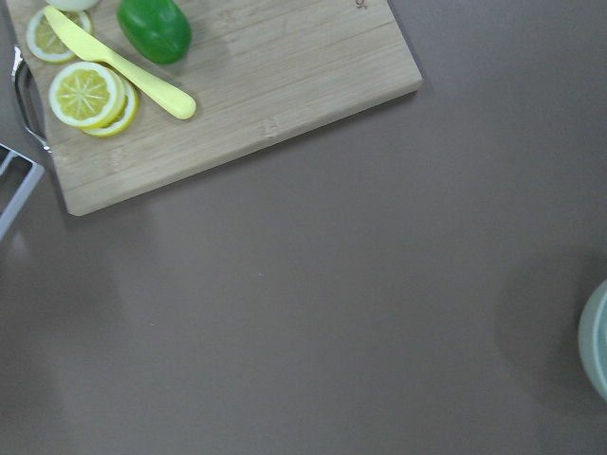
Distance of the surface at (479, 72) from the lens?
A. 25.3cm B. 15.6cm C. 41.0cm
C
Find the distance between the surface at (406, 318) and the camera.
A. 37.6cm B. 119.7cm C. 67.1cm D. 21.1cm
A
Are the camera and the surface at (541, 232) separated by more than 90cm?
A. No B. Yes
A
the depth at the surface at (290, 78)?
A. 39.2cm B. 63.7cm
A
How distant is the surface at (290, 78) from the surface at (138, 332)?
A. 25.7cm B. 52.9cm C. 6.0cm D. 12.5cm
A
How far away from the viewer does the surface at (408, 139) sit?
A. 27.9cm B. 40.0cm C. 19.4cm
B
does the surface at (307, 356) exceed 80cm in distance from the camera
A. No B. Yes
A
